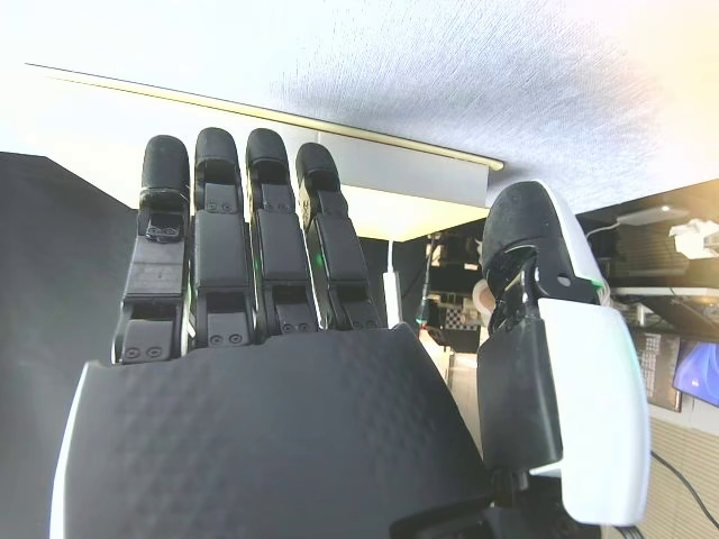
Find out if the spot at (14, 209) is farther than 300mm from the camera yep
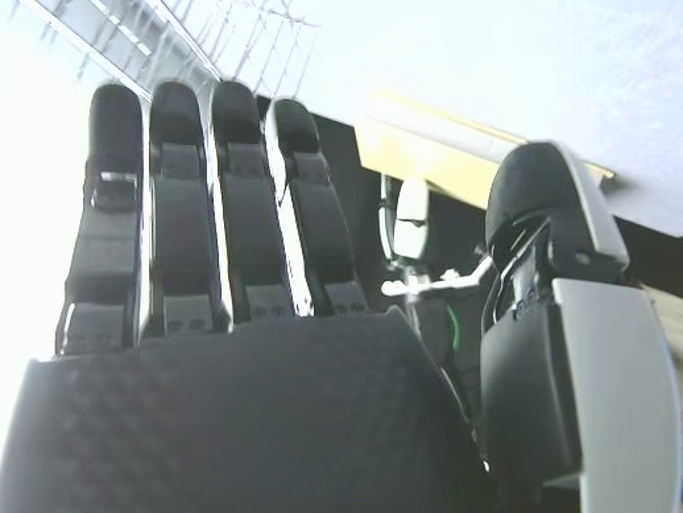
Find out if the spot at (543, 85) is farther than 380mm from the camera nope
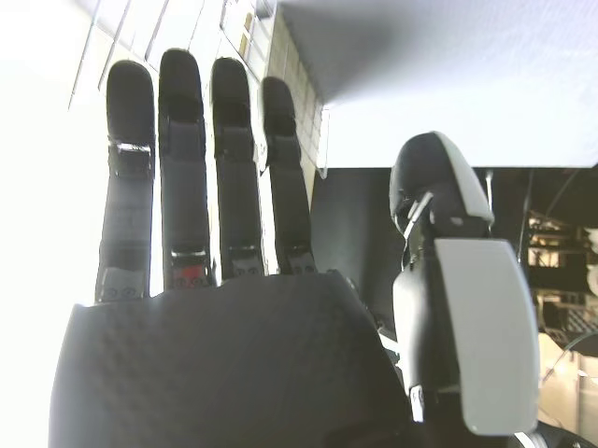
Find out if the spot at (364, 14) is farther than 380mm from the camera nope
